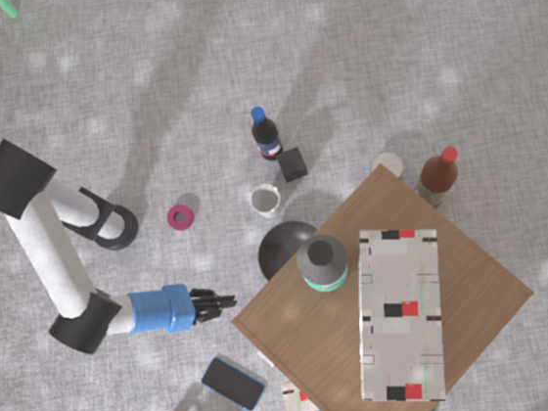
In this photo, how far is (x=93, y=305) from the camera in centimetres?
92.0

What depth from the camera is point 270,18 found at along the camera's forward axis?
4.942 ft

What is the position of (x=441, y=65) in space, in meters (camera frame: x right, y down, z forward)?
(0.446, -0.373, 1.404)

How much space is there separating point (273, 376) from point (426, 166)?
60.2cm

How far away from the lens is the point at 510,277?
28.57 inches

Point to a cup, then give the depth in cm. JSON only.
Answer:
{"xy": [265, 201], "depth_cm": 136.8}

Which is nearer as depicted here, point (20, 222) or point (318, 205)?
point (20, 222)

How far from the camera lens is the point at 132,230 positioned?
1.365m

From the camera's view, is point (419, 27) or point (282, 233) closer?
point (282, 233)

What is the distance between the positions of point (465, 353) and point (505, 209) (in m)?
0.681

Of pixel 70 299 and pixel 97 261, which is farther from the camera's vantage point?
pixel 97 261

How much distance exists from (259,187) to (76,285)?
51.6cm

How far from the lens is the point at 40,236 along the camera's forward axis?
855mm

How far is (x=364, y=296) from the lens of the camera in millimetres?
663

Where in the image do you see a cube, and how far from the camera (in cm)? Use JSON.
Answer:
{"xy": [292, 164], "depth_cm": 132.4}

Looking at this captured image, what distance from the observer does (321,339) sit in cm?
74.0

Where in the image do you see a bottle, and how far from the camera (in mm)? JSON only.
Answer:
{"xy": [323, 262], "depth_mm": 616}

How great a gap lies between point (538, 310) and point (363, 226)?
69.6cm

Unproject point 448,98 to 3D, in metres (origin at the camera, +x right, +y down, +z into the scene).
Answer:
(0.456, -0.280, 1.377)

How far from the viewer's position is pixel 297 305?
29.78 inches
